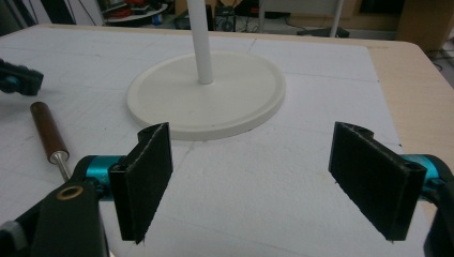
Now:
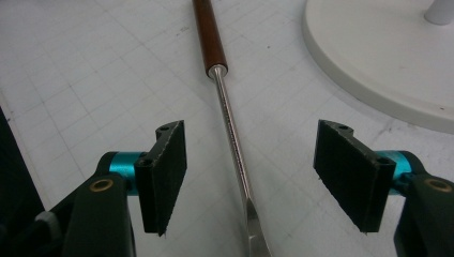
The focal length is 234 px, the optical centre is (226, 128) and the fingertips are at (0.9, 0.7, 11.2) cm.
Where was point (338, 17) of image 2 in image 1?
[149, 95]
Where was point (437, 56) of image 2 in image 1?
[208, 100]
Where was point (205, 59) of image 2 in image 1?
[46, 152]
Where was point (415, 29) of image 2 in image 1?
[195, 89]
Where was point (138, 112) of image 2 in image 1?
out of view
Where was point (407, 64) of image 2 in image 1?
[193, 109]
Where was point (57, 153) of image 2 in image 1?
out of view
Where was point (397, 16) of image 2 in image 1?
[185, 85]
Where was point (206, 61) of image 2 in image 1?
[47, 153]
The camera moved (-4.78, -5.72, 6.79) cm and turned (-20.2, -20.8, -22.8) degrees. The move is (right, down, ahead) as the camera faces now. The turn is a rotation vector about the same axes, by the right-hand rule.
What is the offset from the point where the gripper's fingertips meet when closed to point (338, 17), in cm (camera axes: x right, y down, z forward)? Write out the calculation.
In image 1: (149, 95)
Lens distortion: small
Corrected for the turn = (149, 95) rotated by (20.2, 20.8, 22.8) degrees = (269, -7)
Shift in x = 269 - 338 = -69 px
Pixels from centre = 269 - 226 = 43 px
Depth = (focal length * move right - pixels from centre * move ahead) / shift = (234 * (-4.78) - 43 * 6.79) / (-69) = (-1118.52 - 291.97) / (-69) = -1410.49 / (-69) = 20.4 cm
Right of the camera ≈ 9.9 cm
Down from the camera ≈ -9.8 cm
Offset = (right, down, depth) - fingertips = (9.9, -9.8, 20.4) - (0.9, 0.7, 11.2) = (9.0, -10.5, 9.2) cm
If I closed now, would that point be between the fingertips? no
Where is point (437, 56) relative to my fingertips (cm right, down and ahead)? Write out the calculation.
In image 1: (208, 100)
Lens distortion: small
Corrected for the turn = (208, 100) rotated by (20.2, 20.8, 22.8) degrees = (330, 19)
Shift in x = 330 - 437 = -107 px
Pixels from centre = 330 - 226 = 104 px
Depth = (focal length * move right - pixels from centre * move ahead) / shift = (234 * (-4.78) - 104 * 6.79) / (-107) = (-1118.52 - 706.16) / (-107) = -1824.68 / (-107) = 17.1 cm
Right of the camera ≈ 15.6 cm
Down from the camera ≈ -5.3 cm
Offset = (right, down, depth) - fingertips = (15.6, -5.3, 17.1) - (0.9, 0.7, 11.2) = (14.7, -6.0, 5.9) cm
If I closed now, would that point be between the fingertips? no
